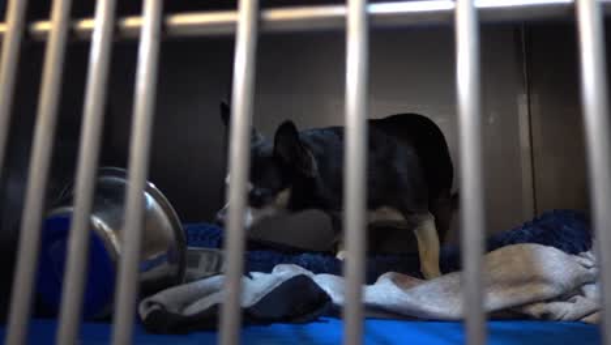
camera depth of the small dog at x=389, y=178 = 1.5 m
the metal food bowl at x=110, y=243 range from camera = 1.0 m
